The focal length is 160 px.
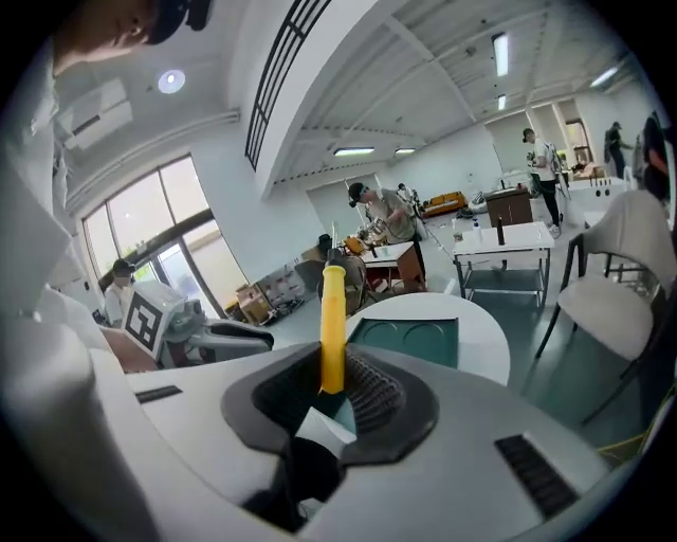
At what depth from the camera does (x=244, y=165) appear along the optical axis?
3267mm

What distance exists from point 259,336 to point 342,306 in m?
0.162

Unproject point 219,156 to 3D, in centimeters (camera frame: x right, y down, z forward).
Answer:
(-283.8, -270.1, 290.1)

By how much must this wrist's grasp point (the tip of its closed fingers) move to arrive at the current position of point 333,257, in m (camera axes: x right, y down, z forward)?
(0.005, -0.061, 0.033)

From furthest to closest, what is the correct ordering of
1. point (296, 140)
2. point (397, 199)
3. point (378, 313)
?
point (296, 140) > point (397, 199) > point (378, 313)

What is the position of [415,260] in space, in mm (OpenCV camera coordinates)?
(916, -70, 1736)

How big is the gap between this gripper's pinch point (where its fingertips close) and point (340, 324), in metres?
0.017

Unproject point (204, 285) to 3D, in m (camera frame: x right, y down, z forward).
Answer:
(-3.109, 0.435, 3.143)

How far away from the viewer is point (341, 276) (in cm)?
13.4

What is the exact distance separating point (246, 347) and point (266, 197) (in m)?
4.184

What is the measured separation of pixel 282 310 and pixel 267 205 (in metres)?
2.606

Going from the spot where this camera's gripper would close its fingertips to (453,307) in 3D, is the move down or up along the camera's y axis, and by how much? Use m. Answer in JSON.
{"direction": "down", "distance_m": 0.067}

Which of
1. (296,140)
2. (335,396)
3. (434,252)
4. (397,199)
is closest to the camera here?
(335,396)

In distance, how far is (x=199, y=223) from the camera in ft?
9.700

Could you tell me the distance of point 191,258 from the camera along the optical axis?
9.756 feet

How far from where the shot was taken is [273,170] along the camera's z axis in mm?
2479

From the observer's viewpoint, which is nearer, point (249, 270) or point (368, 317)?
point (368, 317)

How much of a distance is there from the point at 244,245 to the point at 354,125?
10.956 feet

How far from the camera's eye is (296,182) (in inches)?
159.96

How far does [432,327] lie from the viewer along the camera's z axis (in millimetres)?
303

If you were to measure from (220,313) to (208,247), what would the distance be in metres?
1.635

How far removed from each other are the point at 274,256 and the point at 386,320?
3.799 metres

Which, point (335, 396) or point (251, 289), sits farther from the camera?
point (251, 289)

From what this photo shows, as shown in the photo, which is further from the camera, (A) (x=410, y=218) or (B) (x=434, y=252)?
(B) (x=434, y=252)

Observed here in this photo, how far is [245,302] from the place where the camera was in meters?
2.877

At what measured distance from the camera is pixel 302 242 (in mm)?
4178

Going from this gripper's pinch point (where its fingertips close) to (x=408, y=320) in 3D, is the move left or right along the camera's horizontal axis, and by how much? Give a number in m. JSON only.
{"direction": "right", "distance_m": 0.182}
